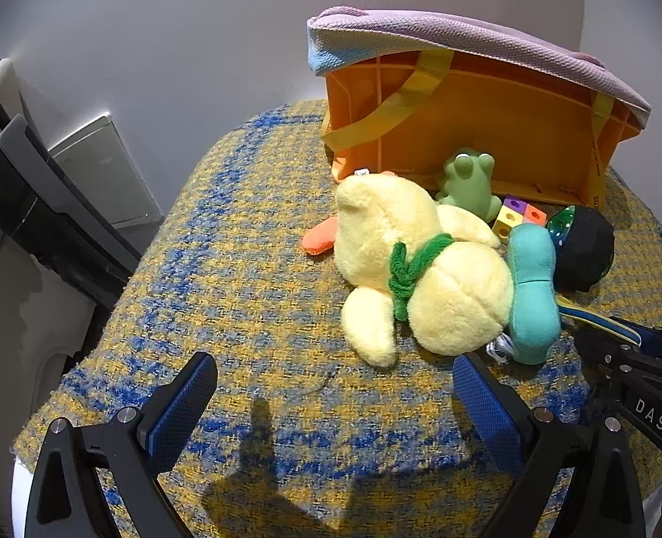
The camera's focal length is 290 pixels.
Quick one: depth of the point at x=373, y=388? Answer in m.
I'd estimate 0.138 metres.
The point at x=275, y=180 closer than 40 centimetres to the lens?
Yes
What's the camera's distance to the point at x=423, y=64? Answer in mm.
136 millimetres or so.
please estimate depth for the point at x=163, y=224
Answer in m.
About 0.244 metres from the camera.
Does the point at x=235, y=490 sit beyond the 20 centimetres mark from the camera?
No
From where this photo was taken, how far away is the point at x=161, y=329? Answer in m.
The depth is 0.167 metres.
